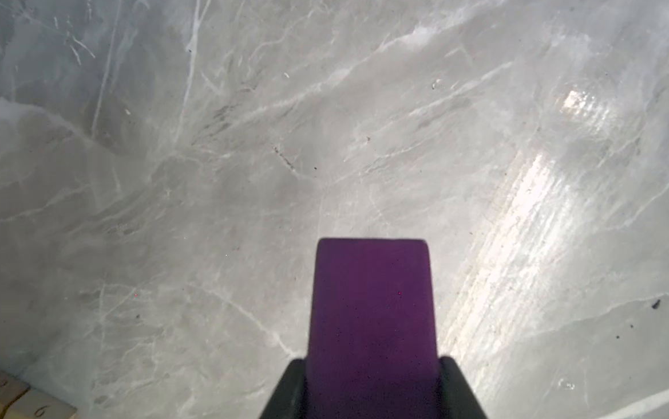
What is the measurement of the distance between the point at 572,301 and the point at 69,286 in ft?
0.815

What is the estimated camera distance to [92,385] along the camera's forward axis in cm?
21.9

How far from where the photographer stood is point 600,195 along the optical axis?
0.174 metres

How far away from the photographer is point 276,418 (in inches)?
3.14

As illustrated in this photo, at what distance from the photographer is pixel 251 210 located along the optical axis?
19.2cm

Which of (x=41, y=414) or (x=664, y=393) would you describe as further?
(x=41, y=414)

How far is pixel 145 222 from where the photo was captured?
0.199 meters

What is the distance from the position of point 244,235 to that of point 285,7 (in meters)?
0.103

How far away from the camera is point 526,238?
182 mm

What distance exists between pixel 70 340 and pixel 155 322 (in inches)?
1.73

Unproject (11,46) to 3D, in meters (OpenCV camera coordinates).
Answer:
(-0.149, -0.072, 0.188)

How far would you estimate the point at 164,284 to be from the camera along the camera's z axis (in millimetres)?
204

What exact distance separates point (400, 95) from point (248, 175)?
0.081m

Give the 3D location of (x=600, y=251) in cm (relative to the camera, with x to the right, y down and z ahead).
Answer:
(13.1, 1.9, 18.0)

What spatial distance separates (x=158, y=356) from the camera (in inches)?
8.37

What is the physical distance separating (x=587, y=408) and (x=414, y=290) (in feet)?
0.545

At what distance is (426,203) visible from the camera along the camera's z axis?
183mm

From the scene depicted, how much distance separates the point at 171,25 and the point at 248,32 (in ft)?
0.116

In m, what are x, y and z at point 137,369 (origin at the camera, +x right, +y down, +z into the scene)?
(-0.097, 0.073, 0.215)

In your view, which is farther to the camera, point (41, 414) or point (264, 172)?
point (41, 414)
